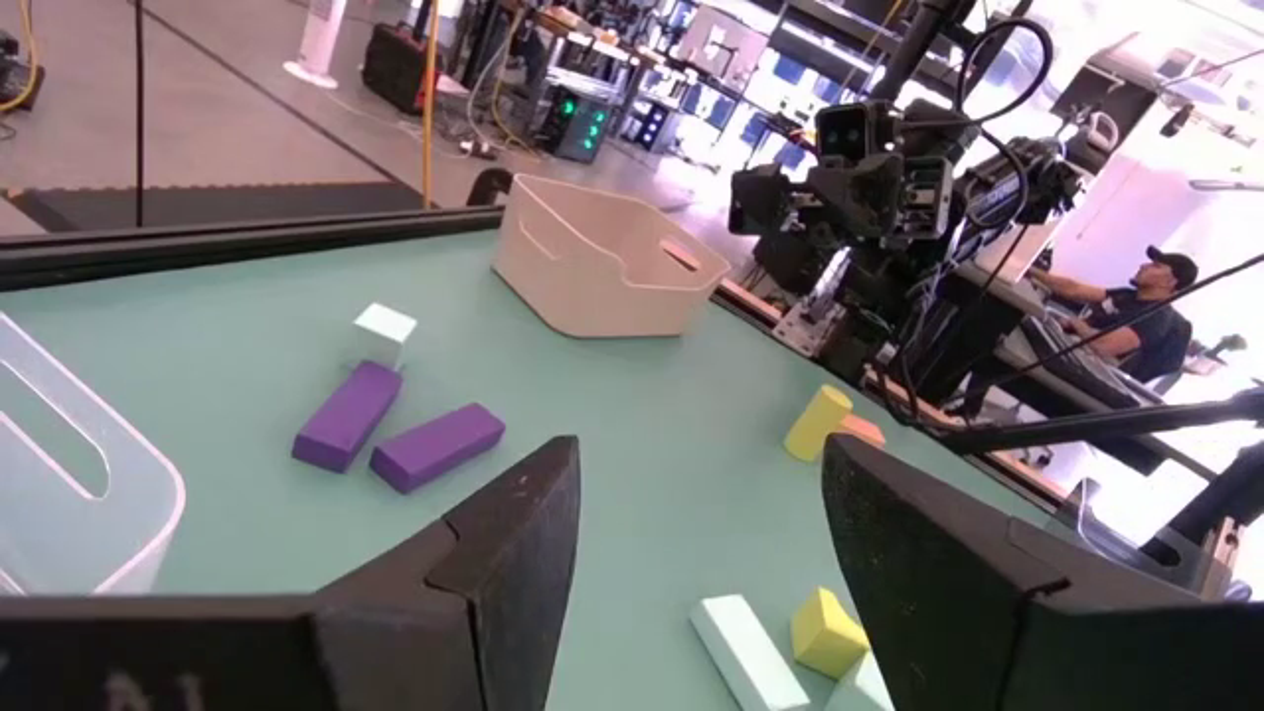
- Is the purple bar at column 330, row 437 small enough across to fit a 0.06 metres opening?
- yes
